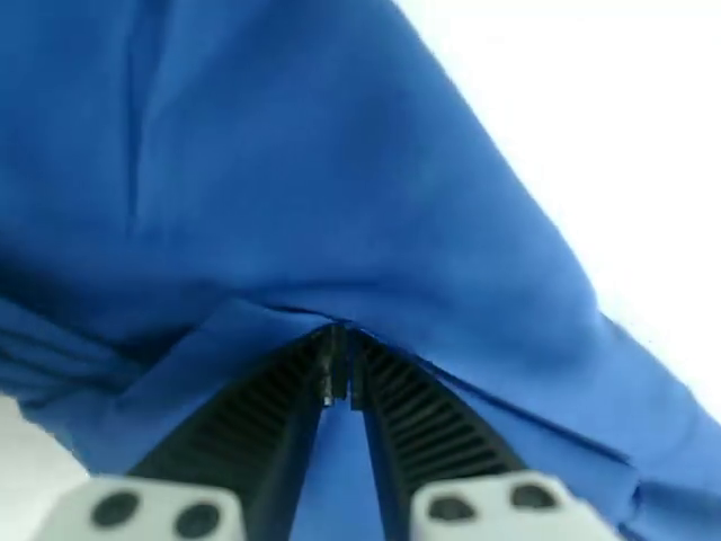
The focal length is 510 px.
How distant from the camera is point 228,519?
7.0cm

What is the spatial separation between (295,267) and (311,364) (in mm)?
27

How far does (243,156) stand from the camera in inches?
4.66

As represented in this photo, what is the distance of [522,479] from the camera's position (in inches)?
3.06

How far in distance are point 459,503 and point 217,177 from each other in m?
0.086

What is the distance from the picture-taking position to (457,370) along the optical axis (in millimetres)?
137

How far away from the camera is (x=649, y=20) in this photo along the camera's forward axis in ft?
0.380

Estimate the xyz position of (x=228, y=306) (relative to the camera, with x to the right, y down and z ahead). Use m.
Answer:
(-0.037, 0.009, 0.129)

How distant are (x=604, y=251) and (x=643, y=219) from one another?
0.012m

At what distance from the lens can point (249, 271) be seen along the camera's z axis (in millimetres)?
126

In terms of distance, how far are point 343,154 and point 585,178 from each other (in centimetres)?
5.8

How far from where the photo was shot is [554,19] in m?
0.115

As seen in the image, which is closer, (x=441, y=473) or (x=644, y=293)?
(x=441, y=473)

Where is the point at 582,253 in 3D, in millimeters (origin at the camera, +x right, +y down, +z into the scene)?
(52, -4, 127)

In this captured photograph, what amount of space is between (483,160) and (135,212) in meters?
0.083

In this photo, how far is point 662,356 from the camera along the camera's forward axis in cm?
13.5

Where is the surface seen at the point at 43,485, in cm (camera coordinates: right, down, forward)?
(-8.8, 5.7, 13.5)

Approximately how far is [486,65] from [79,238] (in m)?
0.103

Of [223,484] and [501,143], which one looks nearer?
[223,484]

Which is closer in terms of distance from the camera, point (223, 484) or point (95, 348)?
point (223, 484)

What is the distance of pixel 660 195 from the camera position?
124mm
